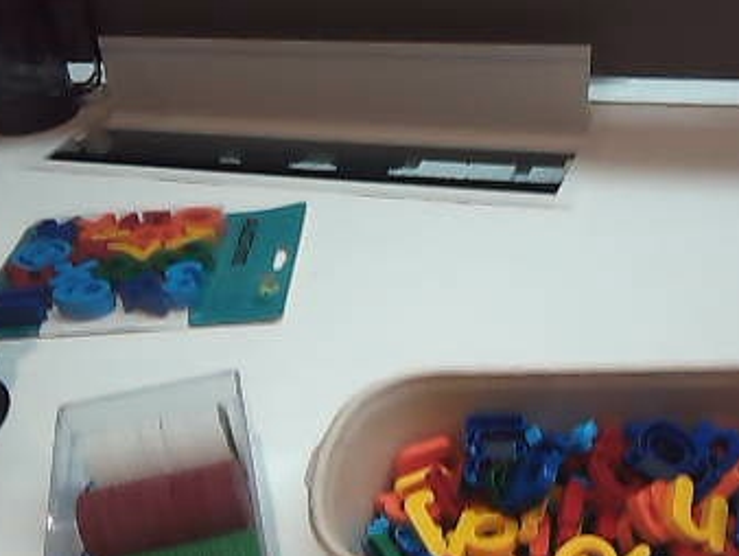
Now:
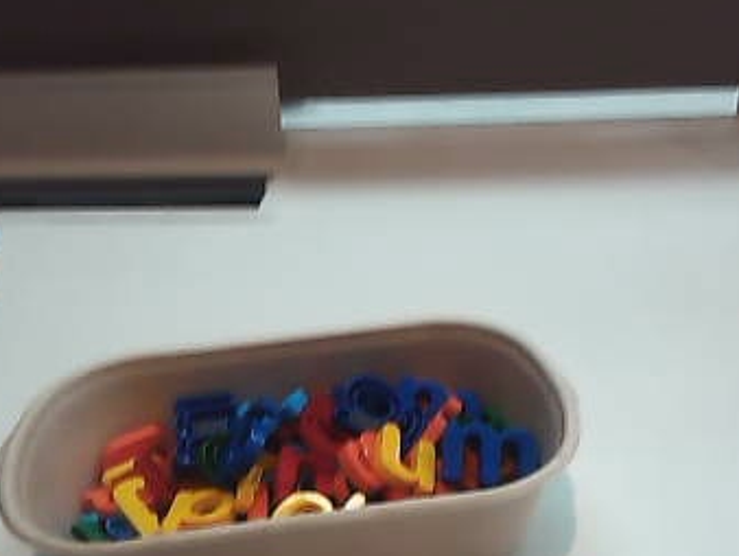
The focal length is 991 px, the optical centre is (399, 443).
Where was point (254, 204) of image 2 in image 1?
[553, 189]
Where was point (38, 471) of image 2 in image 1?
[342, 477]
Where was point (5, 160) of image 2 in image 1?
[316, 122]
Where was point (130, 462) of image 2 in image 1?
[421, 474]
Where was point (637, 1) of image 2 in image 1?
out of view
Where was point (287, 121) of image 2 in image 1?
[594, 94]
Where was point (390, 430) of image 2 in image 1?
[683, 483]
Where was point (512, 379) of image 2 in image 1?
out of view
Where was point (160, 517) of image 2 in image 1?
[445, 532]
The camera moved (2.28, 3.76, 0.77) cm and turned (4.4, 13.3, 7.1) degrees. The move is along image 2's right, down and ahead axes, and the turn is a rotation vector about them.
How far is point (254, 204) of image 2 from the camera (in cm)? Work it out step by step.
Same point in image 1: (553, 189)
Lens distortion: small
Without the rotation = (553, 189) rotated by (-4.4, -13.3, -7.1) degrees = (294, 267)
Shift in y = 267 − 204 = 63 px
Pixels from centre = 267 − 443 = -176 px
Depth = (focal length × move down − pixels from centre × move ahead) ÷ shift = (991 × 3.76 − (-176) × 0.77) ÷ 63 = (3726.16 − (-135.52)) ÷ 63 = 3861.68 ÷ 63 = 61.3 cm
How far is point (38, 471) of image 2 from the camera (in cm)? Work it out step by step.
Same point in image 1: (342, 477)
Lens distortion: small
Without the rotation = (342, 477) rotated by (-4.4, -13.3, -7.1) degrees = (113, 579)
Shift in y = 579 − 471 = 108 px
Pixels from centre = 579 − 443 = 136 px
Depth = (focal length × move down − pixels from centre × move ahead) ÷ shift = (991 × 3.76 − 136 × 0.77) ÷ 108 = (3726.16 − 104.72) ÷ 108 = 3621.44 ÷ 108 = 33.5 cm
